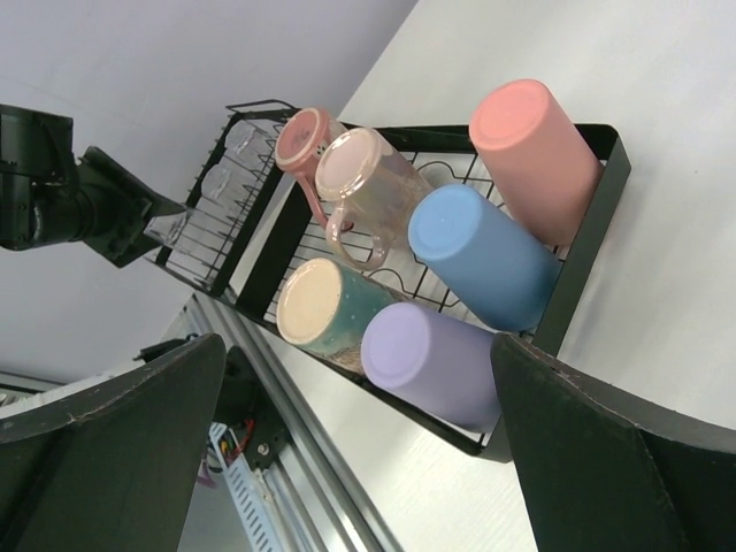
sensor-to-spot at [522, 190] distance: 344 millimetres
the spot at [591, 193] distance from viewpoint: 352 millimetres
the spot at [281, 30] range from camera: 703 millimetres
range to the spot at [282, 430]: 552 millimetres
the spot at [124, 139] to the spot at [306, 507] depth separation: 167 millimetres
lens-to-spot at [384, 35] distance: 794 millimetres
